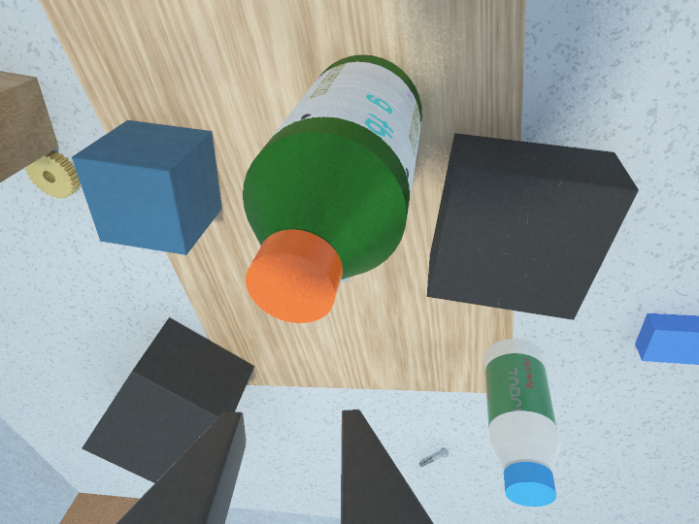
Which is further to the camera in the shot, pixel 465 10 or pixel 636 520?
pixel 636 520

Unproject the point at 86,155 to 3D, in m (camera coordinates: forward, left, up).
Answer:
(0.261, 0.148, 0.060)

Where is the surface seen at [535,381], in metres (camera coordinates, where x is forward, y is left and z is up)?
(0.329, -0.132, -0.085)

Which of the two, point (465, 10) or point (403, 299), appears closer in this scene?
point (465, 10)

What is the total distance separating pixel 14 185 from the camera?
0.357 m

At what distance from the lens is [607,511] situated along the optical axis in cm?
48.5

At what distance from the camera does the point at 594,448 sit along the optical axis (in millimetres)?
425

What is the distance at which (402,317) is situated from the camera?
36.8 centimetres

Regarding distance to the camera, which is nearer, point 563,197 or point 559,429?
point 563,197

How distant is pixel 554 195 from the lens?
0.235 meters

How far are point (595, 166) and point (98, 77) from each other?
0.298 metres

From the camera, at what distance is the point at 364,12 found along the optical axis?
0.790 feet

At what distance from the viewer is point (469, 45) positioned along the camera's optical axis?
0.792ft

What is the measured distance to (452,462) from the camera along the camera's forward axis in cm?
48.1

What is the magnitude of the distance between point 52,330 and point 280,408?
0.241 meters

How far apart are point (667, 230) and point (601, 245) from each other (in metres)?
0.072

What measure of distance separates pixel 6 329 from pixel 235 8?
16.74 inches
